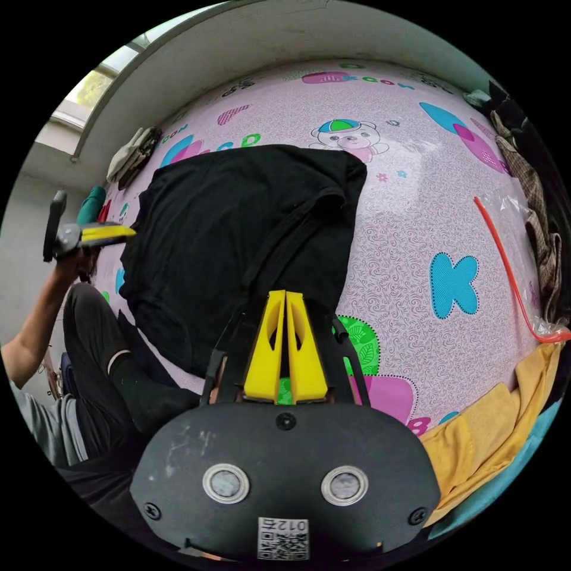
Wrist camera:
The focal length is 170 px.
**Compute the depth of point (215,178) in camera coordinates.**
0.264m

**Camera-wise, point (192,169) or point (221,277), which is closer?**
point (221,277)

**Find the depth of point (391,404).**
0.167m

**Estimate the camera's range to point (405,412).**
0.160m

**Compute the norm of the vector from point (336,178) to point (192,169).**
0.329m

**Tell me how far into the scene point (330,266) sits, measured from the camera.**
0.199m

